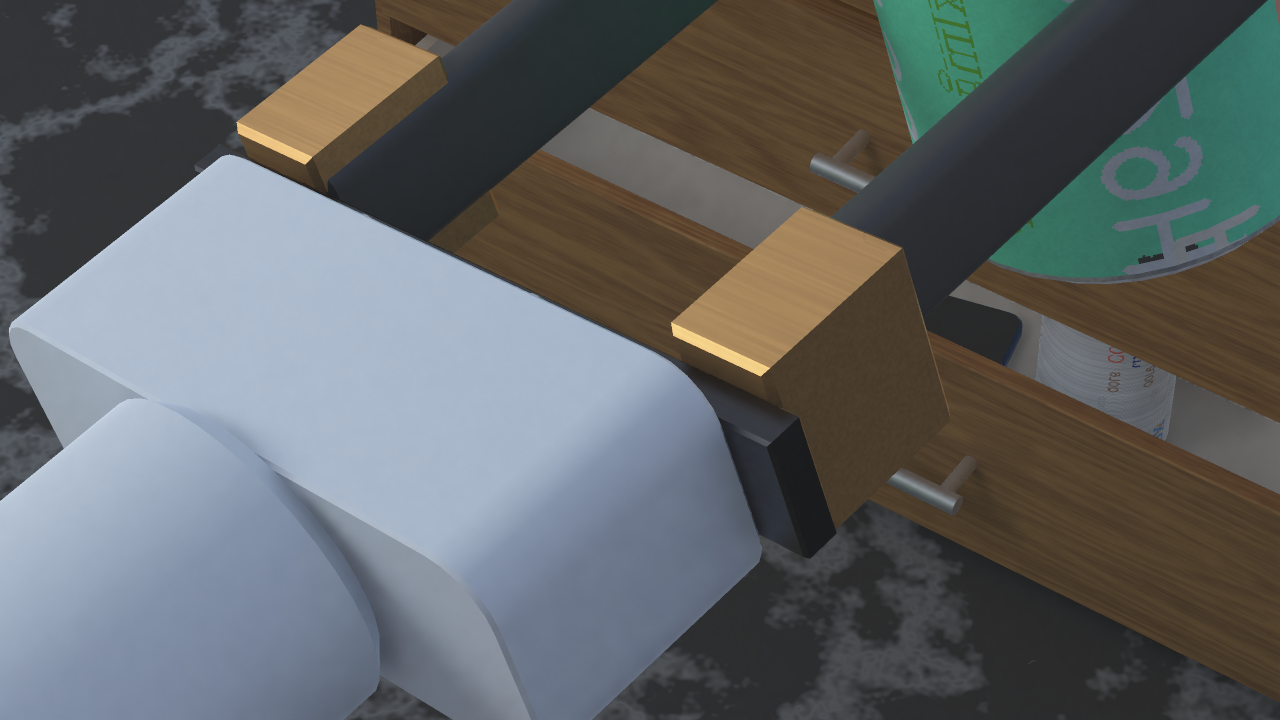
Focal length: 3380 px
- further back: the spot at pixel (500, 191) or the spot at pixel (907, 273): the spot at pixel (500, 191)
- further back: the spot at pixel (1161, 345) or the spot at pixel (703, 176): the spot at pixel (703, 176)
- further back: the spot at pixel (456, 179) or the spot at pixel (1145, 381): the spot at pixel (1145, 381)
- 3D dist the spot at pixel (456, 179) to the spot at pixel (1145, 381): 132 centimetres
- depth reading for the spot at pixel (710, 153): 178 centimetres
